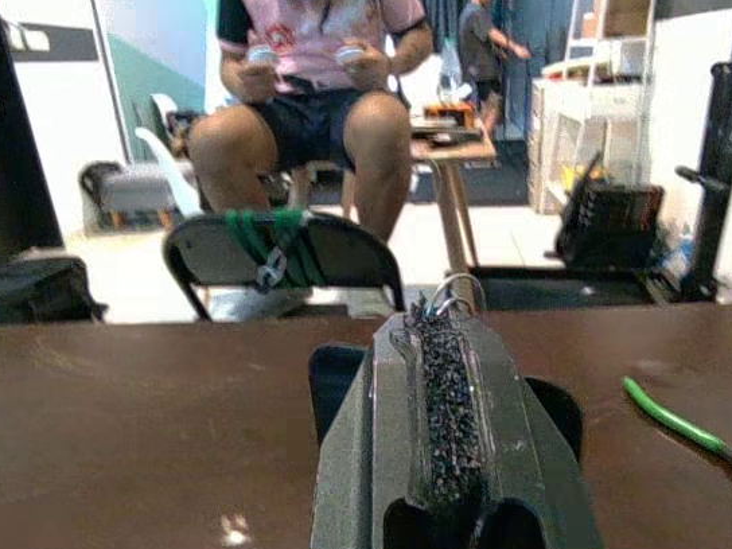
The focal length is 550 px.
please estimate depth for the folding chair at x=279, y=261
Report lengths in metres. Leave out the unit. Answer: 0.858
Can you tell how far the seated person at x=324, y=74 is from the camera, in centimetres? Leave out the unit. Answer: 112.5
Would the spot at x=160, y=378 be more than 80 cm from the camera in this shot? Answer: no
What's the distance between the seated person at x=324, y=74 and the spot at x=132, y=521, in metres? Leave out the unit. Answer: 0.987
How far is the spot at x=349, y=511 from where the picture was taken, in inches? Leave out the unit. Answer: 2.6
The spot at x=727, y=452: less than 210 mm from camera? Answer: no
